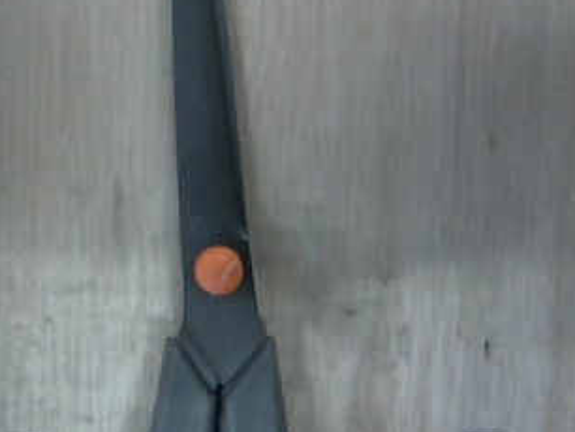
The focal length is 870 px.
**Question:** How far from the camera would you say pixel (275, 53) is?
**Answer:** Somewhere near 180 mm.

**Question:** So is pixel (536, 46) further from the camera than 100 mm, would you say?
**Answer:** Yes.

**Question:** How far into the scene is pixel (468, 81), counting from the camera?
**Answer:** Pixel (468, 81) sits about 187 mm away.

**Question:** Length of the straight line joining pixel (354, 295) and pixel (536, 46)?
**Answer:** ~65 mm

